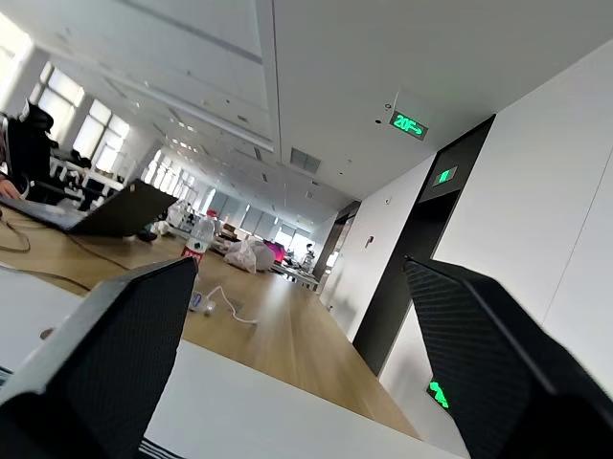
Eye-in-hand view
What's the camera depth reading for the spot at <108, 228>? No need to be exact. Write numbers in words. Eight hundred seventy-nine millimetres.
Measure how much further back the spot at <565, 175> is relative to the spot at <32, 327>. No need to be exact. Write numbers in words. One thousand one hundred twenty-three millimetres.
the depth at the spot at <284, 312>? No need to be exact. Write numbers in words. Nine hundred forty-four millimetres.
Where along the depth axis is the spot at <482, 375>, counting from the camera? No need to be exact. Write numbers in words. Sixty-four millimetres.
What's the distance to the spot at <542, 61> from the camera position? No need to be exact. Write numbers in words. One thousand seven hundred eighty-four millimetres.
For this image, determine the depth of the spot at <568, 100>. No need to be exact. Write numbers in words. One thousand six hundred forty-two millimetres.
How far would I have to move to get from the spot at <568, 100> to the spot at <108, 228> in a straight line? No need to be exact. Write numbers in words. Two thousand three hundred sixty-eight millimetres.
